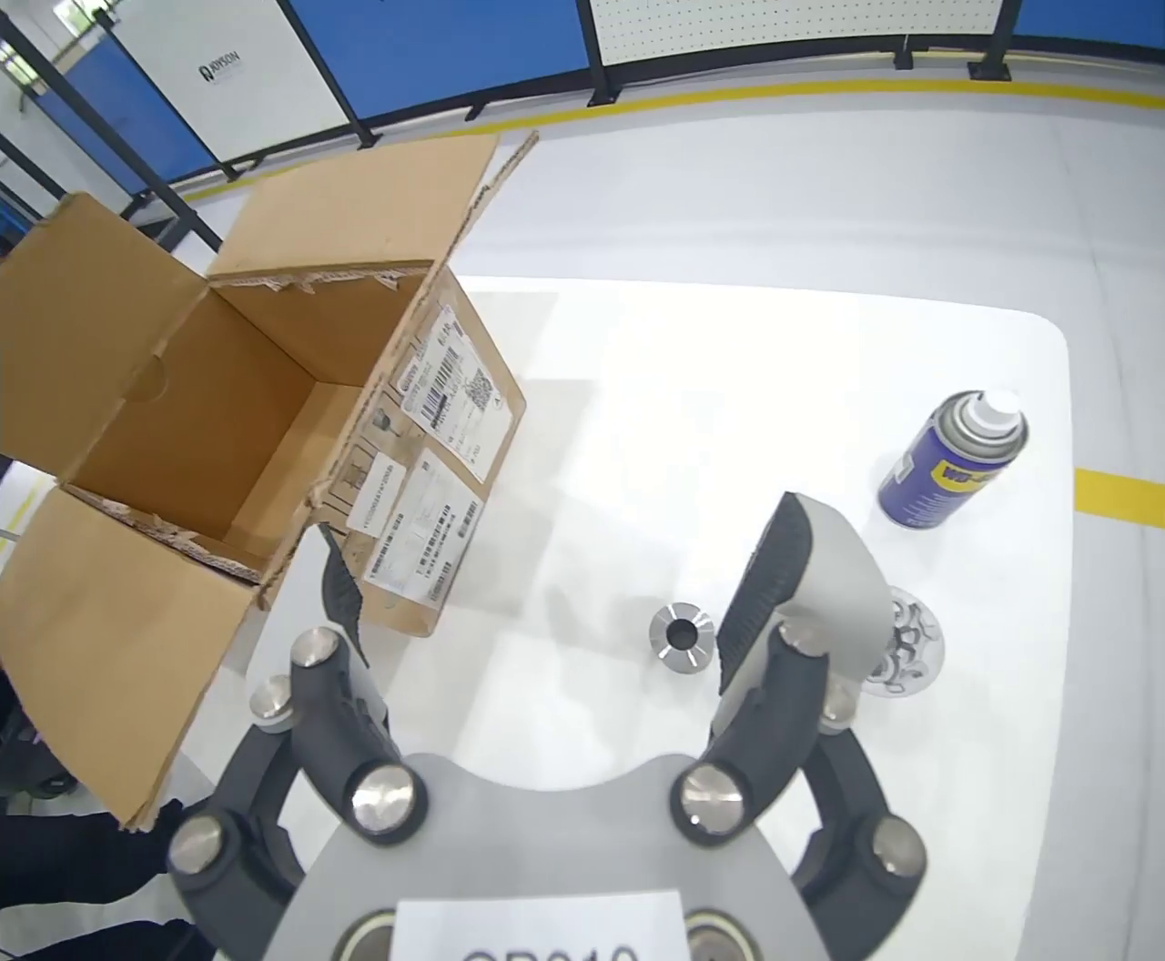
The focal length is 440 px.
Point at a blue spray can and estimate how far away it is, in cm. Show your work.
Pixel: (956, 459)
Edges: (923, 426), (981, 489)
Span in the image = √((981 − 923)² + (489 − 426)²) = 86 px
Actual span ≈ 4.5 cm
Depth = focal length × actual span ÷ span in the image = 440 × 4.5 ÷ 86 = 23.0 cm
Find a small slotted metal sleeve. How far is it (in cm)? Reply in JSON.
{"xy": [682, 637], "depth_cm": 28.4}
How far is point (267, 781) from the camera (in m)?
0.075
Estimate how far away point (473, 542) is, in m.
0.384
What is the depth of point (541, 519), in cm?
37.3
